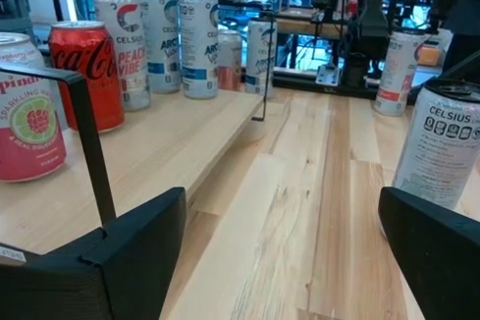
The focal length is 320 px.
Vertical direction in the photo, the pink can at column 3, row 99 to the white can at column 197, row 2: up.
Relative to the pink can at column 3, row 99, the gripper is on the right.
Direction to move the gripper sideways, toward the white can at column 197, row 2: left.
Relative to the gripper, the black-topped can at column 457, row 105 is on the right.
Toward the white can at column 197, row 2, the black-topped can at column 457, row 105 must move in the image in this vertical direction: up.
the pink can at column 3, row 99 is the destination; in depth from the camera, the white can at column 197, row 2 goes closer
